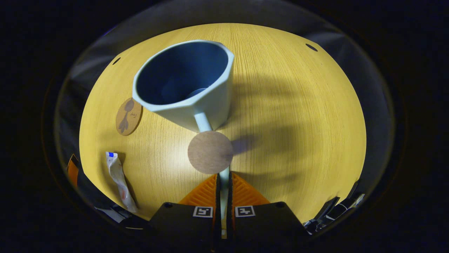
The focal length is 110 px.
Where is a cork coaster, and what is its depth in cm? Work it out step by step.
Position in the image: (209, 151)
Edge pixels: (187, 152), (232, 152)
Size in pixels = 232 - 187 = 45 px
Real size ~ 2.1 cm
Distance = focal length * real size / size in pixels = 110 * 2.1 / 45 = 5.1 cm
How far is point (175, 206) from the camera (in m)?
0.06
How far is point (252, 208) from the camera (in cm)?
6.1
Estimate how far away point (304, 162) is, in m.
0.14
